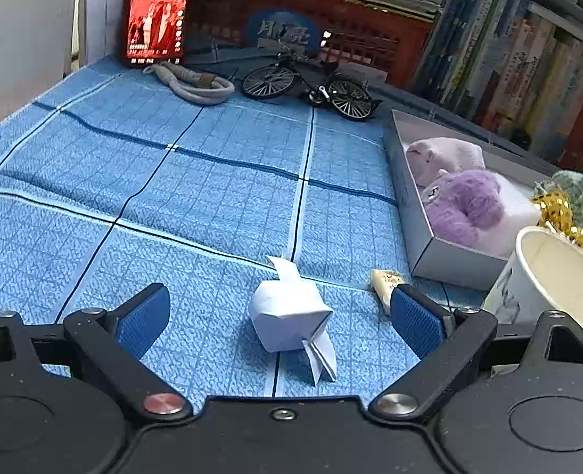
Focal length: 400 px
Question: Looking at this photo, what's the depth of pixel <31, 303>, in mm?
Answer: Looks like 167mm.

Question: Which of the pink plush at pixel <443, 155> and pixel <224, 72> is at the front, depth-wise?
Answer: The closer one is the pink plush at pixel <443, 155>.

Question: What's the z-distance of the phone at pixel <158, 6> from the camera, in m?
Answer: About 0.403m from the camera.

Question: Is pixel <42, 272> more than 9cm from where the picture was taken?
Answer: Yes

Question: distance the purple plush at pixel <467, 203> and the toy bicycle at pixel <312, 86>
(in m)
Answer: Around 0.273m.

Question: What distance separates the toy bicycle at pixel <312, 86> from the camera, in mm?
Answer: 464mm.

